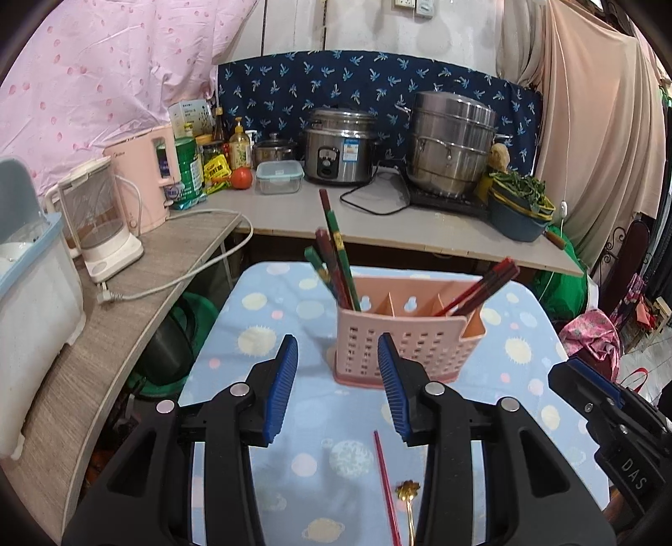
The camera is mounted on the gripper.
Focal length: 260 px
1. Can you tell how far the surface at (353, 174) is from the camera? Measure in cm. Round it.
80 centimetres
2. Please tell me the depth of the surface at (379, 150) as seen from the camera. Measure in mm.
1026 millimetres
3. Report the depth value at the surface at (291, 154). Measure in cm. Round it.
93 centimetres
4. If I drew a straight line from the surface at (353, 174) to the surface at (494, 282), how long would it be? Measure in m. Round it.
0.68 metres
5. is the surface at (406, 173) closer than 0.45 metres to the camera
No
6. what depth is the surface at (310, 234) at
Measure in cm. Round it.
59 centimetres
